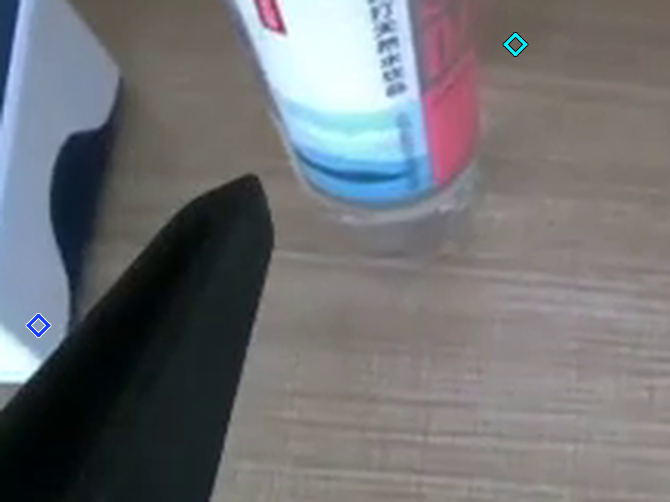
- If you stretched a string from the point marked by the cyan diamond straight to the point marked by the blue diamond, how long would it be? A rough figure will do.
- 193 millimeters.
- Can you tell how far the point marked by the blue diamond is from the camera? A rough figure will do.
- 324 millimeters.
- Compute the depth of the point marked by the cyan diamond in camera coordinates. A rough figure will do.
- 387 millimeters.
